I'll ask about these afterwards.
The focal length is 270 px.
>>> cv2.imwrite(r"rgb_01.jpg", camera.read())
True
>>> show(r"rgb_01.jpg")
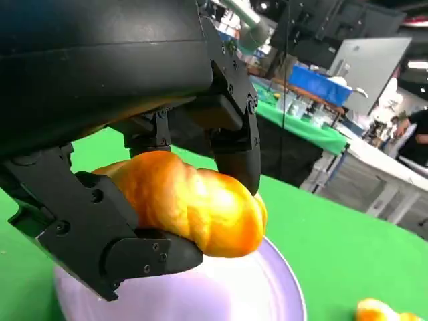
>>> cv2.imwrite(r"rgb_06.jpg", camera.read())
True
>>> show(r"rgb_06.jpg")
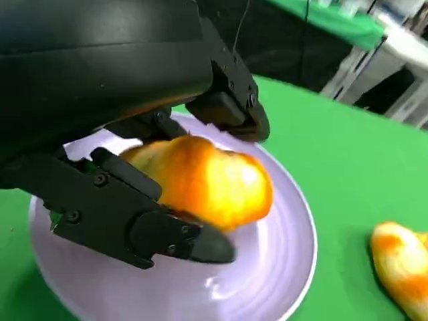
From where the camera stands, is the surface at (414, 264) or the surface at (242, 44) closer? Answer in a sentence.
It's the surface at (414, 264).
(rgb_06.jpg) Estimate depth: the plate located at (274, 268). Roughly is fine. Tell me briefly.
Maybe 19 centimetres.
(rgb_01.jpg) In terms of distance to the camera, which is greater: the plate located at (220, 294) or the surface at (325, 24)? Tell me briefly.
the surface at (325, 24)
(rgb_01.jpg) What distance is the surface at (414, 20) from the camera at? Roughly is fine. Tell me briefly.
Around 433 centimetres.
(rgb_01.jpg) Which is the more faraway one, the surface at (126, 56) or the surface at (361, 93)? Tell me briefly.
Looks like the surface at (361, 93).
